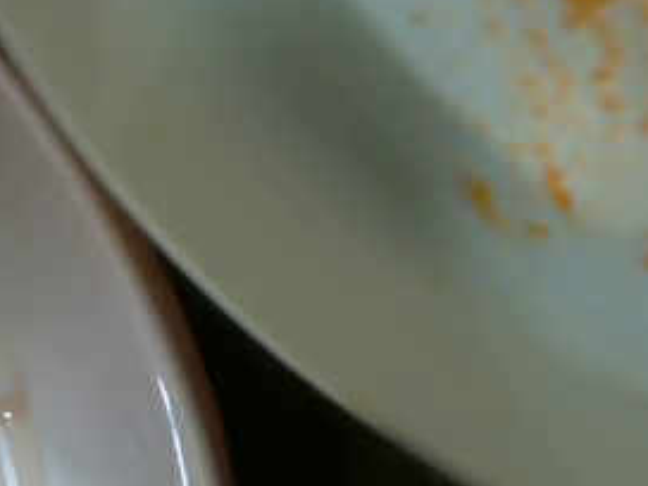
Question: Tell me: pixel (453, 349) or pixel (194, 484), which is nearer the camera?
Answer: pixel (453, 349)

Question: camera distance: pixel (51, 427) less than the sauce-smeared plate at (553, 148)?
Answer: nope

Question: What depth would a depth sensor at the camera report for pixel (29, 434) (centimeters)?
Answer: 10 cm

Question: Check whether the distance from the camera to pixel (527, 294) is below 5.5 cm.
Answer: nope

